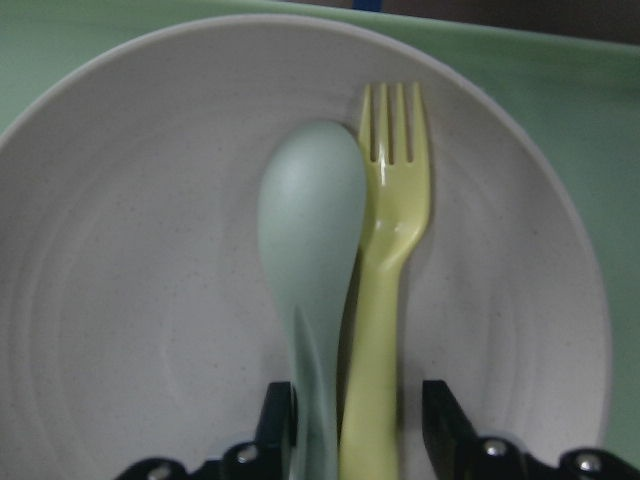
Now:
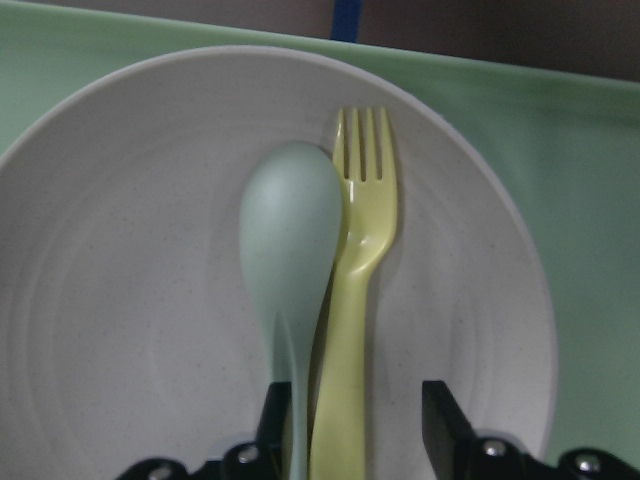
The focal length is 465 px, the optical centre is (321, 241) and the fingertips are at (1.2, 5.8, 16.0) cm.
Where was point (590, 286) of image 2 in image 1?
[637, 275]
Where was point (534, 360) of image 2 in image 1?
[584, 356]
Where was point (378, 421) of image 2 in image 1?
[410, 423]
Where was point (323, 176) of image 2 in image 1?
[347, 159]
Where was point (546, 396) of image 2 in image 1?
[599, 395]
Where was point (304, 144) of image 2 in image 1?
[327, 123]
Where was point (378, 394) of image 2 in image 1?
[410, 394]
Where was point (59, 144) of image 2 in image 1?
[60, 127]
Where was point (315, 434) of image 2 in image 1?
[344, 435]
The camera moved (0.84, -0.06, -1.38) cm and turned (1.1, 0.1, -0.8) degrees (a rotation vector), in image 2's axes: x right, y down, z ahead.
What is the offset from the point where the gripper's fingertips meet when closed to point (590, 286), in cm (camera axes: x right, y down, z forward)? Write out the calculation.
Match in image 1: (637, 275)
Lens distortion: small
With the camera's turn undone = (637, 275) rotated by (-1.1, -0.1, 0.8) degrees = (636, 288)
Shift in x = 636 − 590 = 46 px
Pixels from centre = 636 − 321 = 315 px
Depth = (focal length × move right − pixels from centre × move ahead) / shift = (465 × 0.84 − 315 × (-1.38)) / 46 = (390.6 − (-434.7)) / 46 = 825.3 / 46 = 17.9 cm
Right of the camera = (x − centre x) × depth / focal length = (590 − 321) × 17.9 / 465 = 10.4 cm
Down from the camera = (y − centre y) × depth / focal length = (286 − 241) × 17.9 / 465 = 1.7 cm
Offset = (right, down, depth) − fingertips = (10.4, 1.7, 17.9) − (1.2, 5.8, 16.0) = (9.2, -4.1, 1.9) cm
Between the fingers? no
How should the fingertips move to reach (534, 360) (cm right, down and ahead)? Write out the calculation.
Match in image 1: (584, 356)
Lens distortion: small
With the camera's turn undone = (584, 356) rotated by (-1.1, -0.1, 0.8) degrees = (583, 369)
Shift in x = 583 − 534 = 49 px
Pixels from centre = 583 − 321 = 262 px
Depth = (focal length × move right − pixels from centre × move ahead) / shift = (465 × 0.84 − 262 × (-1.38)) / 49 = (390.6 − (-361.56)) / 49 = 752.16 / 49 = 15.4 cm
Right of the camera = (x − centre x) × depth / focal length = (534 − 321) × 15.4 / 465 = 7.1 cm
Down from the camera = (y − centre y) × depth / focal length = (360 − 241) × 15.4 / 465 = 3.9 cm
Offset = (right, down, depth) − fingertips = (7.1, 3.9, 15.4) − (1.2, 5.8, 16.0) = (5.9, -1.9, -0.6) cm
Between the fingers? no
